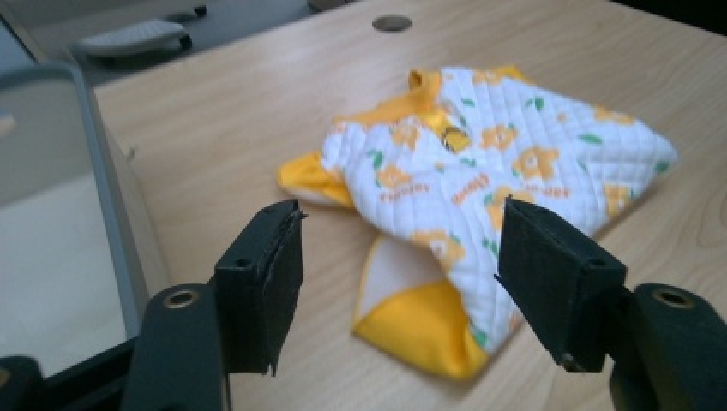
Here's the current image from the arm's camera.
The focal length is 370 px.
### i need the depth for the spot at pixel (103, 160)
17.9 centimeters

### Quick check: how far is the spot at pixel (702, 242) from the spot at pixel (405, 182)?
19.0 centimeters

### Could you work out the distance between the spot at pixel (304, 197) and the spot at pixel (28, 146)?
20.2 centimeters

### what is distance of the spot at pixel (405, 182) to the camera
23.5 centimeters

